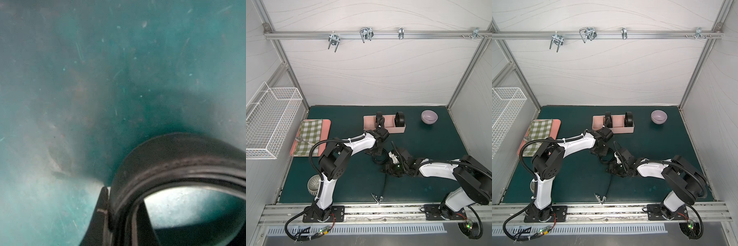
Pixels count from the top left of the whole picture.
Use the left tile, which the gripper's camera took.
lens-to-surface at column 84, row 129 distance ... 9 cm
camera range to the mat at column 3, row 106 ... 9 cm
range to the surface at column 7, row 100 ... 9 cm
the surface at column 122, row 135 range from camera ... 9 cm
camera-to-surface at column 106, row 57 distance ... 8 cm
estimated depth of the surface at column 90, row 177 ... 10 cm
